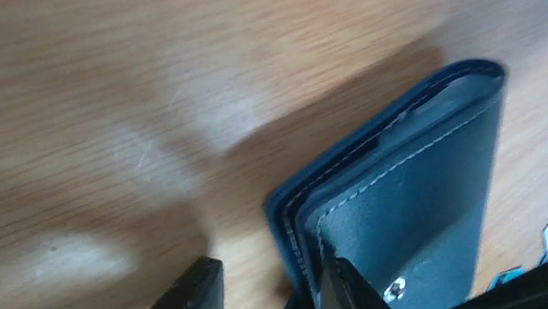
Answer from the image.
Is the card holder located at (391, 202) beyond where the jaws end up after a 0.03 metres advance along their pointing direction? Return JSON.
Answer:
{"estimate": false}
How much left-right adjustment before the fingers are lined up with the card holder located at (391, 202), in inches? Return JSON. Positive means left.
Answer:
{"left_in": -1.2}
